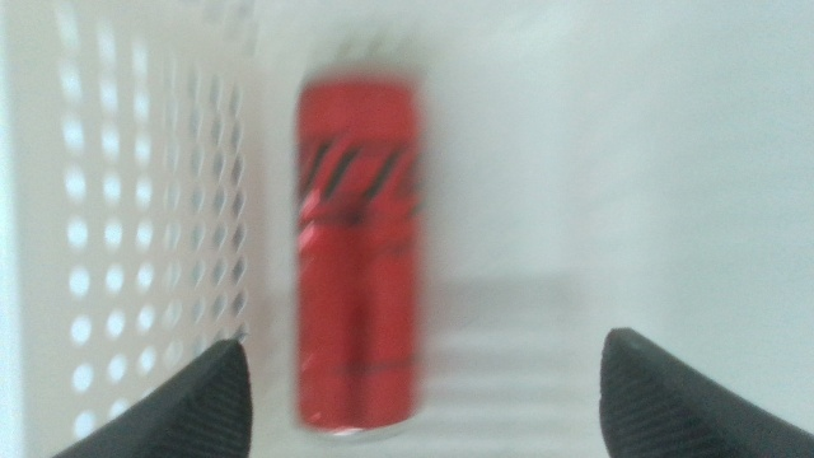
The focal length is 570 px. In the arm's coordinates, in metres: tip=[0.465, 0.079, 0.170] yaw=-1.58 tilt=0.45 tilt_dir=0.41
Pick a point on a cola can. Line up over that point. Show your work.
Cola can: at (360, 248)
Spot straight below the gripper: (482, 298)
Error right in the picture ≈ -0.041 m
Error up in the picture ≈ 0.026 m
Picture right, in the arm's axes = (cos(yaw), sin(yaw)) = (cos(-1.58), sin(-1.58)) = (-0.009, -1.000)
Picture up, in the arm's axes = (-sin(yaw), cos(yaw)) = (1.000, -0.009)
Move = error right × picture right + error up × picture up = -0.041 × (-0.009, -1.000) + 0.026 × (1.000, -0.009) = (0.026, 0.041) m
Goal = tip + move = (0.465, 0.079) + (0.026, 0.041) = (0.491, 0.120) m
Length of the move = √(0.026² + 0.041²) = 0.049 m
Lined up to begin with (within 0.02 m)? 0.049 ≥ 0.02, so no
